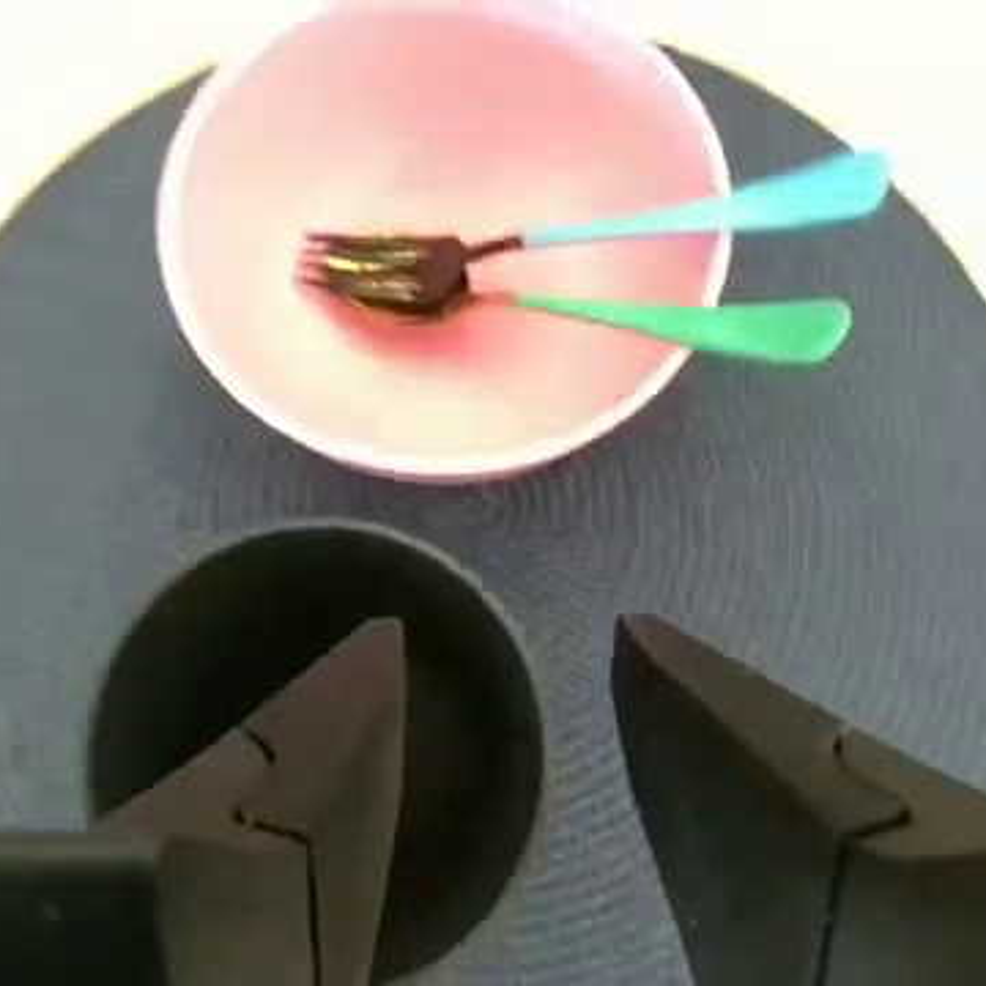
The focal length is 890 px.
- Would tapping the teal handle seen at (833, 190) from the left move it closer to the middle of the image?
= no
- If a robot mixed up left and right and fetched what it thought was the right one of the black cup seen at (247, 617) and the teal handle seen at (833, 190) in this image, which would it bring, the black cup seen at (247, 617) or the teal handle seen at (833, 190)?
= the black cup
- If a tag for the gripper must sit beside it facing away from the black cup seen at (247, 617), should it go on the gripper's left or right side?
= right
